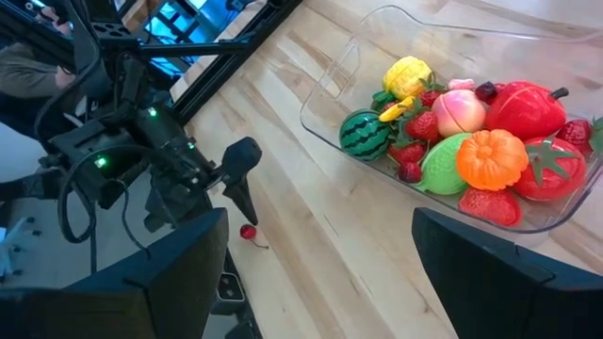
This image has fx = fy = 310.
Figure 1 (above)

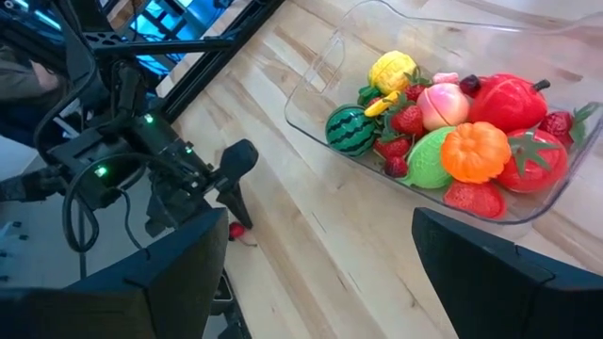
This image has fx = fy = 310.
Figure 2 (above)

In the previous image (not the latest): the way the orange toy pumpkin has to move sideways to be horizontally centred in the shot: left.
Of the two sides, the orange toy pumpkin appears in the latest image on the right.
